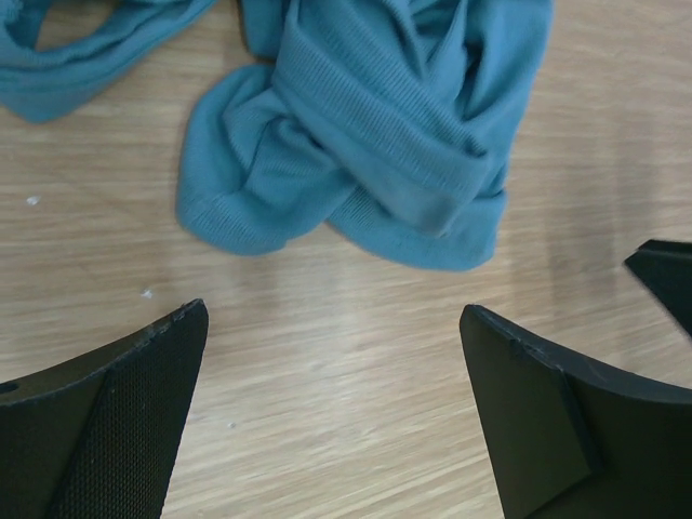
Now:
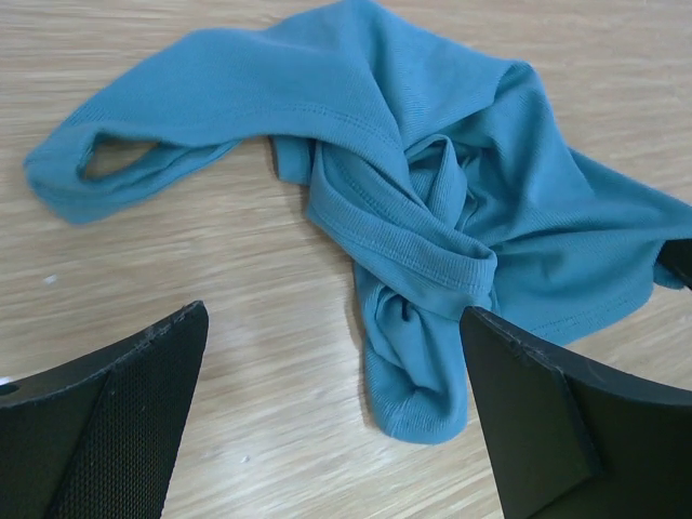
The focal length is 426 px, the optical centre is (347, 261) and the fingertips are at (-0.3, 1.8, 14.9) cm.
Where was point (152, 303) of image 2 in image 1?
[148, 246]
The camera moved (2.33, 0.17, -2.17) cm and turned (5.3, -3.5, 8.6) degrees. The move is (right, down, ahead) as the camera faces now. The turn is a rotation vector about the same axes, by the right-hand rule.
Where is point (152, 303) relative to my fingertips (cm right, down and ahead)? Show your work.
Match in image 1: (148, 246)
Lens distortion: small
With the camera's turn undone = (148, 246) rotated by (-5.3, 3.5, -8.6) degrees = (181, 313)
Shift in x = 181 − 152 = 29 px
Pixels from centre = 181 − 347 = -166 px
Depth = (focal length × move right − pixels from centre × move ahead) / shift = (426 × 2.33 − (-166) × (-2.17)) / 29 = (992.58 − 360.22) / 29 = 632.36 / 29 = 21.8 cm
Right of the camera = (x − centre x) × depth / focal length = (152 − 347) × 21.8 / 426 = -10.0 cm
Down from the camera = (y − centre y) × depth / focal length = (303 − 261) × 21.8 / 426 = 2.1 cm
Offset = (right, down, depth) − fingertips = (-10.0, 2.1, 21.8) − (-0.3, 1.8, 14.9) = (-9.7, 0.3, 6.9) cm
Is that point where the fingertips would close? no
